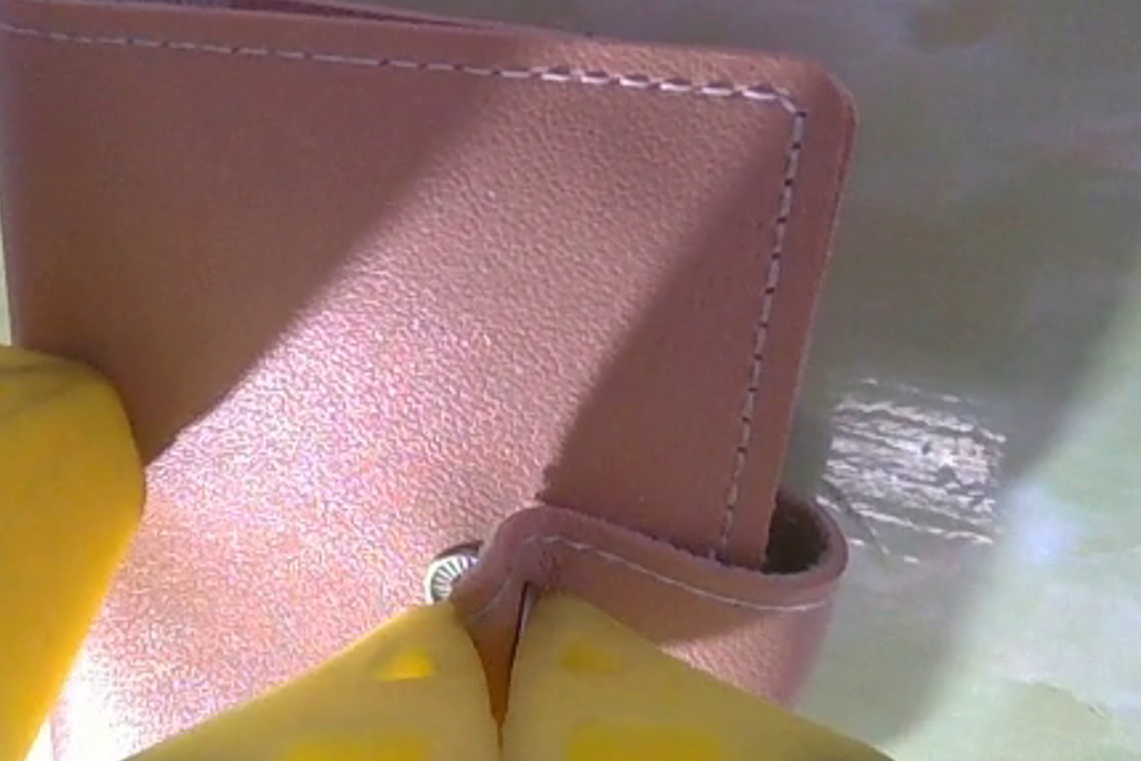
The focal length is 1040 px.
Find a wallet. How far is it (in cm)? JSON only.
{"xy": [437, 296], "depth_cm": 8.7}
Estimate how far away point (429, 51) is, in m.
0.080
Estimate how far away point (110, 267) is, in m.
0.094
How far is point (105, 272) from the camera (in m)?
0.094
